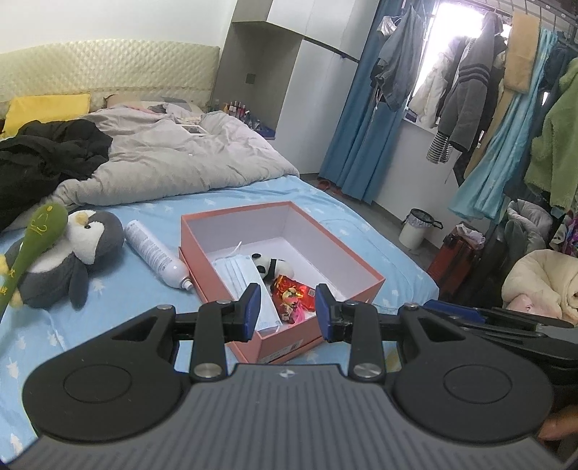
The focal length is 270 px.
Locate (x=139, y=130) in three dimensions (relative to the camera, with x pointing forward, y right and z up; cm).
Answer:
(102.1, -66.1, 42.9)

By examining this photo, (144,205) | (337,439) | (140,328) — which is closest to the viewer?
(337,439)

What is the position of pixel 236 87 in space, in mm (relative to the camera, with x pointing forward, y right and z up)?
(2061, -441, 1186)

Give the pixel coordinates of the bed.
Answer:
(108, 325)

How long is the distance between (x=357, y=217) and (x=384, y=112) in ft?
4.99

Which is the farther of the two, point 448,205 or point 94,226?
point 448,205

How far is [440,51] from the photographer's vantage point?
1.23 metres

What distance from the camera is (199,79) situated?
1.80m

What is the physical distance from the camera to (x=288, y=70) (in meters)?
1.84

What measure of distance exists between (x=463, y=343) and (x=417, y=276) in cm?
83.4

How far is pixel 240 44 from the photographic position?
1830 millimetres

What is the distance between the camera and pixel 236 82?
2035mm

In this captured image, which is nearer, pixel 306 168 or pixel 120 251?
pixel 120 251

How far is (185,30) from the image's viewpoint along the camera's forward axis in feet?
5.05

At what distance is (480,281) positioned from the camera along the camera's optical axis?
4.297 ft

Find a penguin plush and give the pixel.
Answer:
(72, 253)

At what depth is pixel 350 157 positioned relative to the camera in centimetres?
248.0

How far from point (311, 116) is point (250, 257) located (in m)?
1.95

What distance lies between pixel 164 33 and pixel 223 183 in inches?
61.01

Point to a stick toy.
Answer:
(33, 239)

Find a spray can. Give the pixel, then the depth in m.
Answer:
(155, 255), 0.529 m
